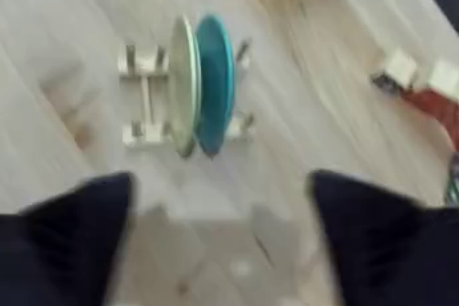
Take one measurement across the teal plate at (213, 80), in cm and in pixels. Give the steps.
Real span: about 11.3 cm
Opposite edges: (214, 155), (215, 18)
Span in pixels = sqrt((215 - 214)^2 + (155 - 18)^2) = 137 px
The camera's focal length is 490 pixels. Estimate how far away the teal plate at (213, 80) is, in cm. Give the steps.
Depth = focal length * real span / span in pixels = 490 * 11.3 / 137 = 40.4 cm
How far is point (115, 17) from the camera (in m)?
0.48
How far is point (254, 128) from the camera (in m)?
0.48
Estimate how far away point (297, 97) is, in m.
0.50
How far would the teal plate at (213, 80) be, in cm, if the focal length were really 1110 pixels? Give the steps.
Depth = focal length * real span / span in pixels = 1110 * 11.3 / 137 = 91.6 cm
